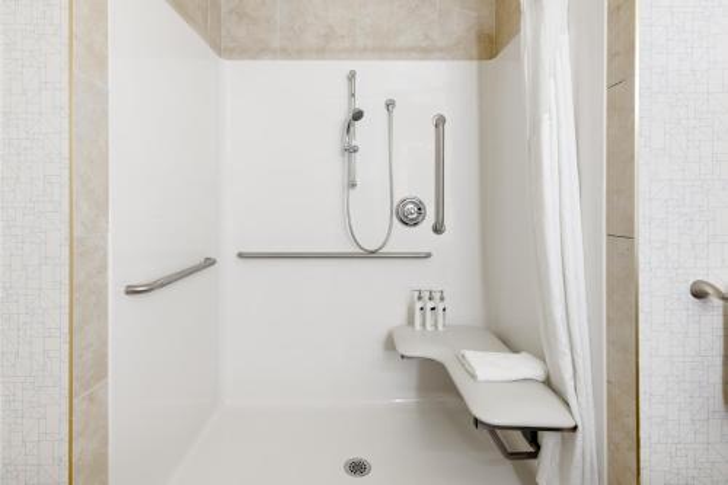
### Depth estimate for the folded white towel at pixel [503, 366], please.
About 241.8 centimeters.

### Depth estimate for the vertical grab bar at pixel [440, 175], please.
About 317.8 centimeters.

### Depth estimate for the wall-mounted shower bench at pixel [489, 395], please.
About 225.0 centimeters.

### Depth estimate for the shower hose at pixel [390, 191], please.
About 318.2 centimeters.

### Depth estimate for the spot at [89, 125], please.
About 190.4 centimeters.

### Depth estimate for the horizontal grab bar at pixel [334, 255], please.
About 320.0 centimeters.

